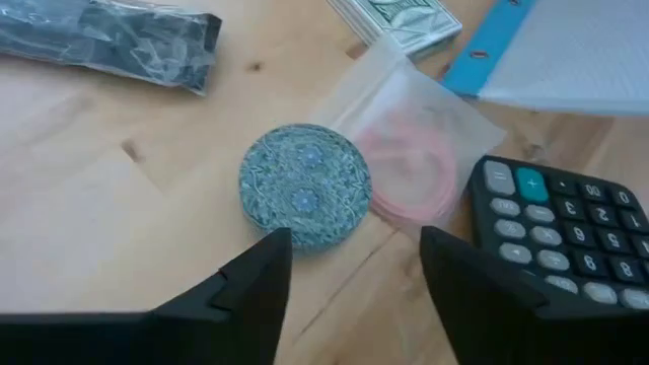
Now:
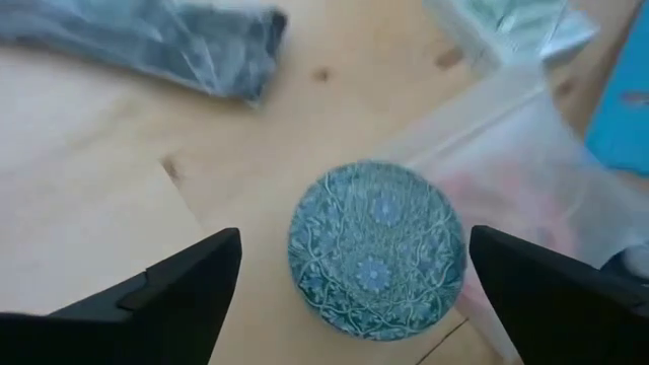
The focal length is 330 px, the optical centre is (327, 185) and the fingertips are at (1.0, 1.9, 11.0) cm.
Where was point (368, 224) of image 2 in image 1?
[298, 167]
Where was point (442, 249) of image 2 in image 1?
[353, 180]
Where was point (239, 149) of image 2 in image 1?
[190, 130]
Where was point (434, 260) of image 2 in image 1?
[348, 187]
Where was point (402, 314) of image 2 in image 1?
[327, 225]
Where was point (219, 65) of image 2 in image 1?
[166, 61]
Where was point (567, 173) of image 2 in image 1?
[440, 115]
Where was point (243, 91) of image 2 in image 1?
[189, 82]
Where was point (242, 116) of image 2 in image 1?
[190, 105]
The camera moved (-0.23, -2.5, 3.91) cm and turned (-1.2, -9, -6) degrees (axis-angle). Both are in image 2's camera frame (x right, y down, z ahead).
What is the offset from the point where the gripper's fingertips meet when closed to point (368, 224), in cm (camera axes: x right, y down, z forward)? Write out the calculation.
In image 1: (298, 167)
Lens distortion: small
With the camera's turn undone = (298, 167) rotated by (1.2, 9, 6) degrees = (352, 160)
Parallax in y = 160 − 224 = -64 px
Pixels from centre = 160 − 185 = -25 px
Depth = (focal length × move down − pixels from centre × move ahead) ÷ parallax = (330 × (-2.5) − (-25) × 3.91) ÷ (-64) = (-825 − (-97.75)) ÷ (-64) = -727.25 ÷ (-64) = 11.4 cm
Right of the camera = (x − centre x) × depth ÷ focal length = (368 − 327) × 11.4 ÷ 330 = 1.4 cm
Down from the camera = (y − centre y) × depth ÷ focal length = (224 − 185) × 11.4 ÷ 330 = 1.3 cm
Offset = (right, down, depth) − fingertips = (1.4, 1.3, 11.4) − (1.0, 1.9, 11.0) = (0.4, -0.6, 0.4) cm
Between the fingers? maybe
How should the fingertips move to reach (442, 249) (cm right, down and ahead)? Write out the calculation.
In image 1: (353, 180)
Lens distortion: small
With the camera's turn undone = (353, 180) rotated by (1.2, 9, 6) degrees = (407, 178)
Parallax in y = 178 − 249 = -71 px
Pixels from centre = 178 − 185 = -7 px
Depth = (focal length × move down − pixels from centre × move ahead) ÷ parallax = (330 × (-2.5) − (-7) × 3.91) ÷ (-71) = (-825 − (-27.37)) ÷ (-71) = -797.63 ÷ (-71) = 11.2 cm
Right of the camera = (x − centre x) × depth ÷ focal length = (442 − 327) × 11.2 ÷ 330 = 3.9 cm
Down from the camera = (y − centre y) × depth ÷ focal length = (249 − 185) × 11.2 ÷ 330 = 2.2 cm
Offset = (right, down, depth) − fingertips = (3.9, 2.2, 11.2) − (1.0, 1.9, 11.0) = (2.9, 0.3, 0.2) cm
Between the fingers? maybe
